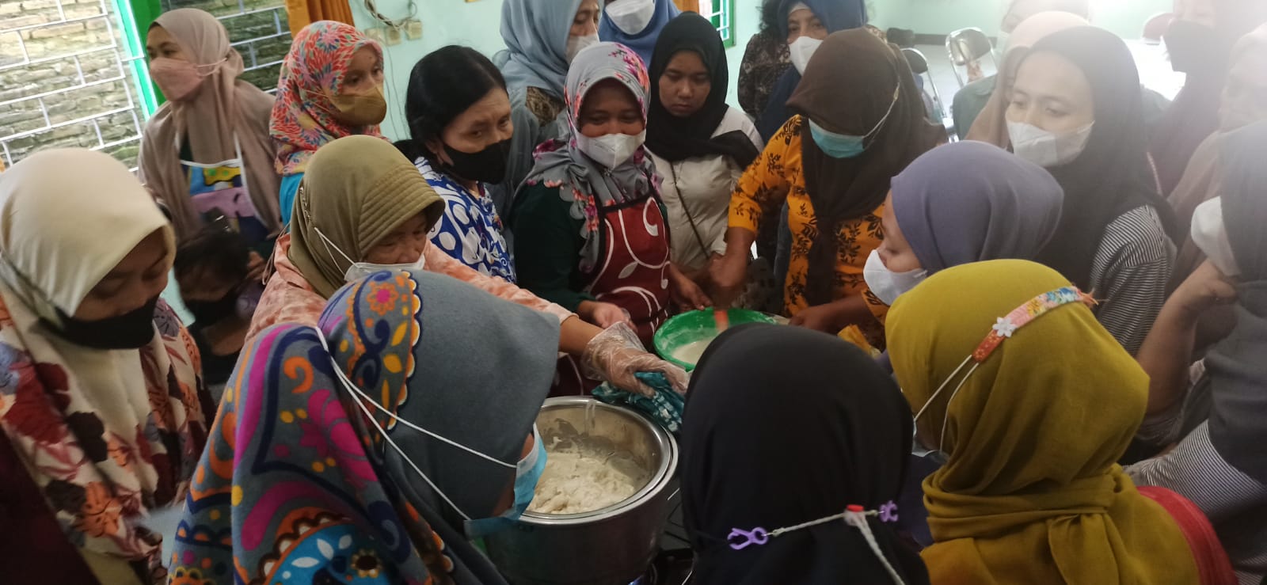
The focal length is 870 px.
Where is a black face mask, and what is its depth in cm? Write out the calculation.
Position in the image: (111, 329)
Endpoints: (46, 325), (154, 325)
Apparent size = 154 - 46 = 108 px
Physical size ~ 14.0 cm
Distance from the camera = focal length * physical size / apparent size = 870 * 14.0 / 108 = 112.8 cm
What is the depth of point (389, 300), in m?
0.905
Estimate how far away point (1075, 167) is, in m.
1.507
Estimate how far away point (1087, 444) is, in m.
0.981
